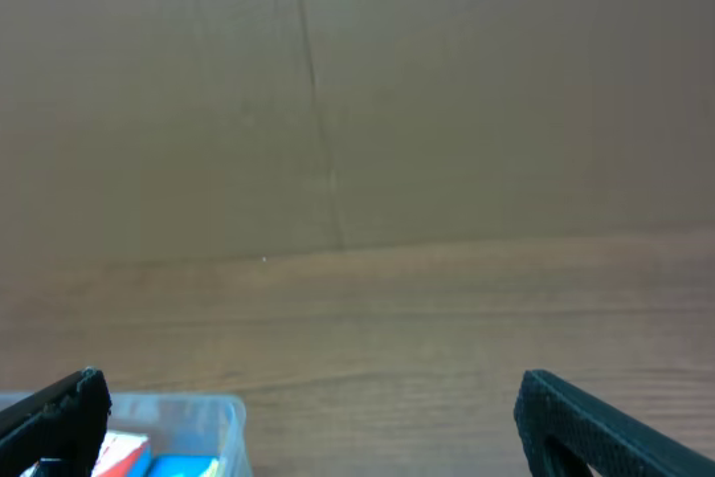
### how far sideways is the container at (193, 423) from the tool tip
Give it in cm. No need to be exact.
From here, 9 cm left.

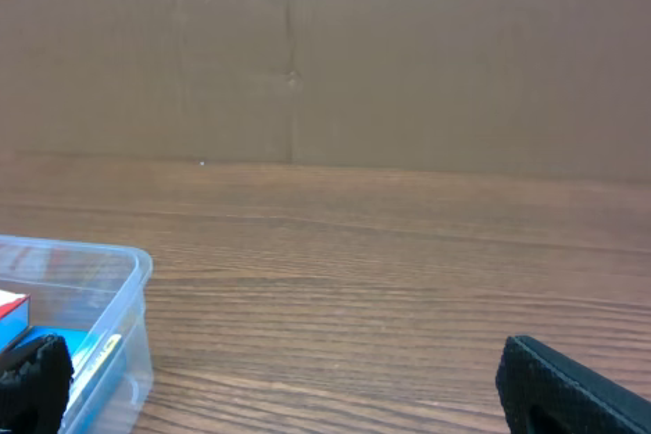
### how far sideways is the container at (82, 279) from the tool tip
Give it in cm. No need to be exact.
From here, 13 cm left.

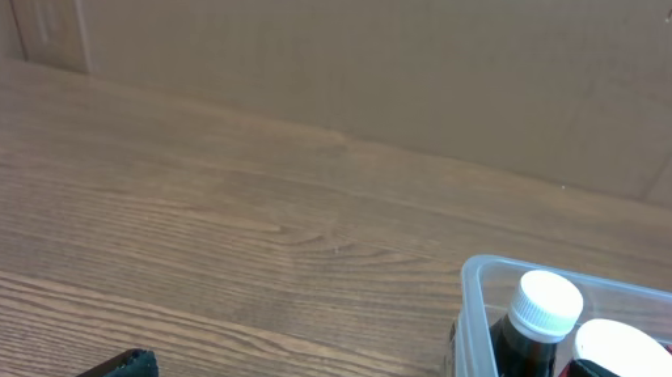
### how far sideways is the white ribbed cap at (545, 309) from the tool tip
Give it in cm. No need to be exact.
From here, 8 cm right.

